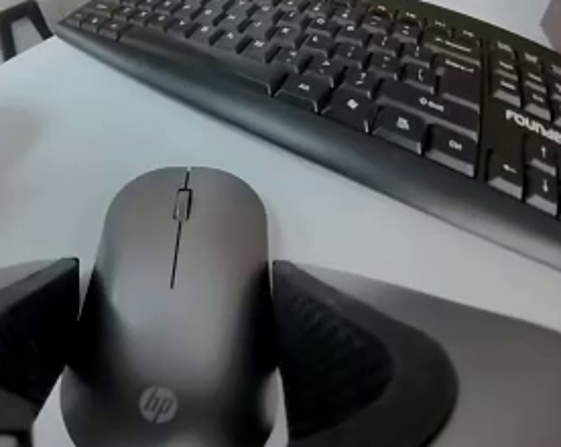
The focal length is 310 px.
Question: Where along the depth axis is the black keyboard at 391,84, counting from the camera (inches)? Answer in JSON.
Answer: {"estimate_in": 5.8}

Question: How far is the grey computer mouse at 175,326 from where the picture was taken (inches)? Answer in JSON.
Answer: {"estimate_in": 3.3}

